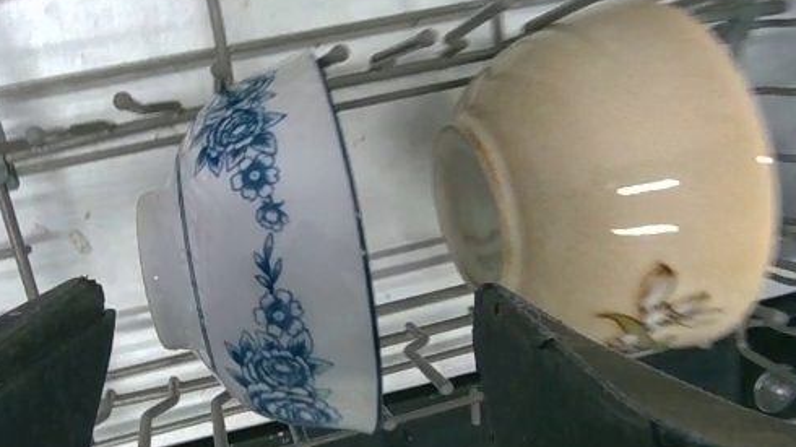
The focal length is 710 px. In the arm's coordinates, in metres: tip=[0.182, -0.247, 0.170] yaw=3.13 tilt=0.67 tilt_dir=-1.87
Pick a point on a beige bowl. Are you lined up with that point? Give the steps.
Beige bowl: pixel (618, 169)
Spot straight below the gripper: (272, 270)
Error right in the picture: about 0.094 m
Error up in the picture: about 0.021 m
Picture right, in the arm's axes = (cos(yaw), sin(yaw)) = (cos(3.13), sin(3.13)) = (-1.000, 0.012)
Picture up, in the arm's axes = (-sin(yaw), cos(yaw)) = (-0.012, -1.000)
Move = error right * picture right + error up * picture up = 0.094 * (-1.000, 0.012) + 0.021 * (-0.012, -1.000) = (-0.094, -0.020) m
New position = tip + move = (0.182, -0.247) + (-0.094, -0.020) = (0.088, -0.267) m
Distance to move = sqrt((-0.094)^2 + (-0.020)^2) = 0.096 m
Lined up (within 0.02 m)? 0.096 >= 0.02, so no
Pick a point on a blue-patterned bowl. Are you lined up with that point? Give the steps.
Blue-patterned bowl: pixel (268, 246)
Spot straight below the gripper: (272, 270)
Error right in the picture: about 0.000 m
Error up in the picture: about 0.006 m
Picture right, in the arm's axes = (cos(yaw), sin(yaw)) = (cos(3.13), sin(3.13)) = (-1.000, 0.012)
Picture up, in the arm's axes = (-sin(yaw), cos(yaw)) = (-0.012, -1.000)
Move = error right * picture right + error up * picture up = 0.000 * (-1.000, 0.012) + 0.006 * (-0.012, -1.000) = (0.000, -0.006) m
New position = tip + move = (0.182, -0.247) + (0.000, -0.006) = (0.182, -0.253) m
Distance to move = sqrt(0.000^2 + (-0.006)^2) = 0.006 m
Lined up (within 0.02 m)? 0.006 < 0.02, so yes
